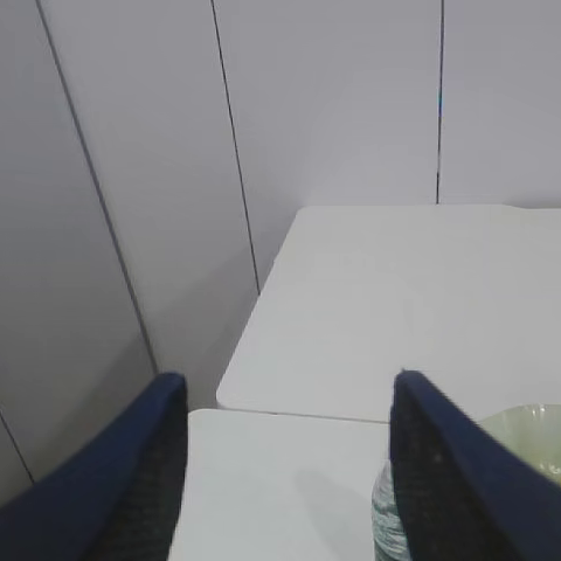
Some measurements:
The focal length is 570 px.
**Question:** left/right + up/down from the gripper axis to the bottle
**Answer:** 81 mm right, then 283 mm down

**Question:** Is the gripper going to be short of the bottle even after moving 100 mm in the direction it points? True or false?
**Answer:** True

